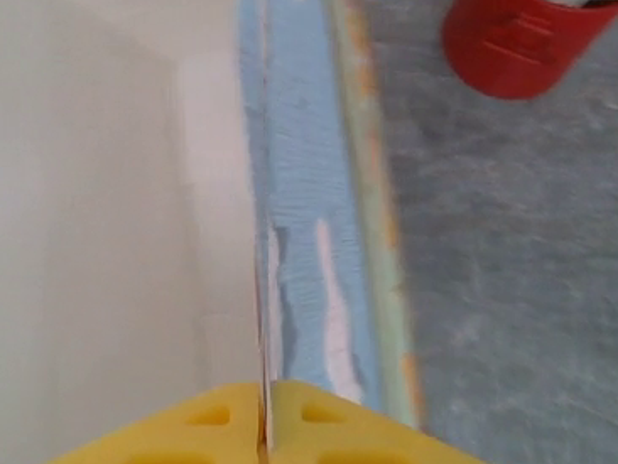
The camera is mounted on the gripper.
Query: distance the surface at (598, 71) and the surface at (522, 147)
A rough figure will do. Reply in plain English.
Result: I'd say 0.08 meters.
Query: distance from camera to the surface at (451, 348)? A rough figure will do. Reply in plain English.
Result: Roughly 0.42 meters from the viewpoint.
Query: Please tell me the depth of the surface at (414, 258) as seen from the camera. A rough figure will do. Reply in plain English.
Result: Somewhere near 0.43 meters.
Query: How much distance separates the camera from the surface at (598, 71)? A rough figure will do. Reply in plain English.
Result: Close to 0.47 meters.
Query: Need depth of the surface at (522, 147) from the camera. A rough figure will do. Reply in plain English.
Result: Somewhere near 0.46 meters.
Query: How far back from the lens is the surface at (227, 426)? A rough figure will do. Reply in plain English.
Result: It's about 0.08 meters away.
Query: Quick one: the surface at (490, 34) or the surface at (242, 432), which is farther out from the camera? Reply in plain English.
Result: the surface at (490, 34)
